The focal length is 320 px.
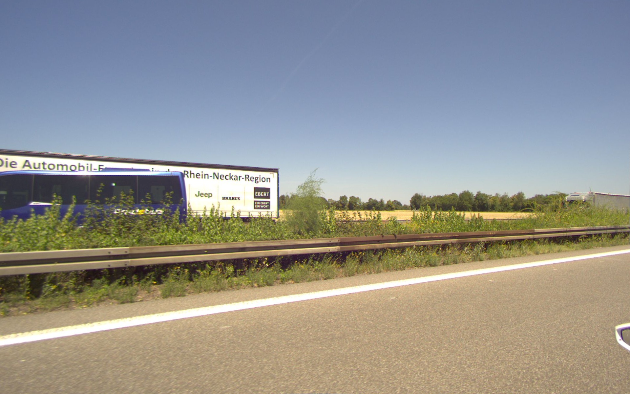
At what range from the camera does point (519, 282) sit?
20.0 feet

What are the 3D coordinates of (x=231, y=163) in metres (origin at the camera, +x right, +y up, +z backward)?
(-5.00, 2.00, -18.82)

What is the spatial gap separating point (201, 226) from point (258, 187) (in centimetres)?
1280

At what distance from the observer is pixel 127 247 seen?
507 cm

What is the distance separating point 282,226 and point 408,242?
330 cm

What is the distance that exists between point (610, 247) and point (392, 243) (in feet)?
29.3

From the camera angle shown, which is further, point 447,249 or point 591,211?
point 591,211

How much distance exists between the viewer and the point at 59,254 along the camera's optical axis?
15.2 feet

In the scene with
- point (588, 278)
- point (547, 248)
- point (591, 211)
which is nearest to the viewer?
point (588, 278)

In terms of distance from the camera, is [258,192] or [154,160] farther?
[258,192]

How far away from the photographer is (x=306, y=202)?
7956 millimetres

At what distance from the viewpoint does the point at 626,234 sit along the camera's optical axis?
15123mm

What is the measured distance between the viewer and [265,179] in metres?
19.9

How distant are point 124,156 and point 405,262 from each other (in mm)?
15018

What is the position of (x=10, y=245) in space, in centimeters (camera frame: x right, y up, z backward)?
(-441, -63, -464)

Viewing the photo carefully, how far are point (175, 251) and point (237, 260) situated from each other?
1215mm

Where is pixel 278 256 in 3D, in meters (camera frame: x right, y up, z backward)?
(-0.82, -1.16, -6.87)

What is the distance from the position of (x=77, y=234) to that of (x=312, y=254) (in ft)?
16.1

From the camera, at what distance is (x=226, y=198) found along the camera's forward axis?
1410 centimetres

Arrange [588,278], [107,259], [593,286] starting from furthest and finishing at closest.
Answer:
[588,278] → [593,286] → [107,259]

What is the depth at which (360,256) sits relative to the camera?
28.1ft

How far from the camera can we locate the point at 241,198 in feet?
62.7
